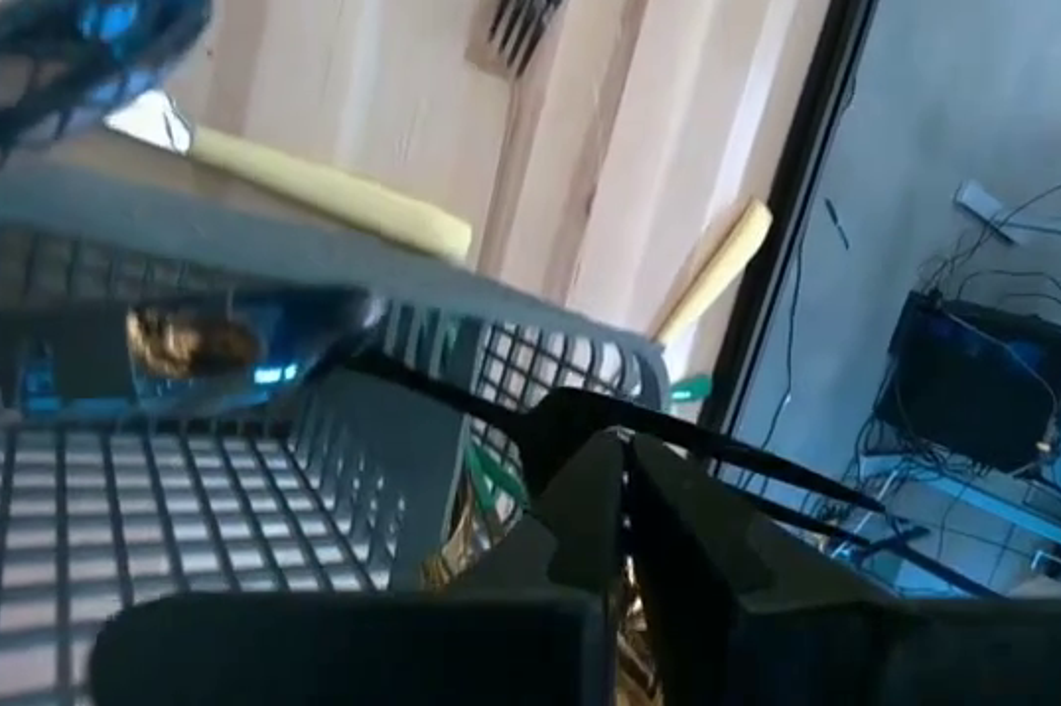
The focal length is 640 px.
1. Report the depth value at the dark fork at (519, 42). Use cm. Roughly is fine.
The dark fork at (519, 42) sits about 27cm away.
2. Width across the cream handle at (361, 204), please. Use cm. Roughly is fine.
Best guess: 2cm.
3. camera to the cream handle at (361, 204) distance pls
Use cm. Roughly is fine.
That's 25cm.
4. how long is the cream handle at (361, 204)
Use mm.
I'd guess 110mm.
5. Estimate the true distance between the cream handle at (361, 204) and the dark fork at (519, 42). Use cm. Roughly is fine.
It's about 10cm.
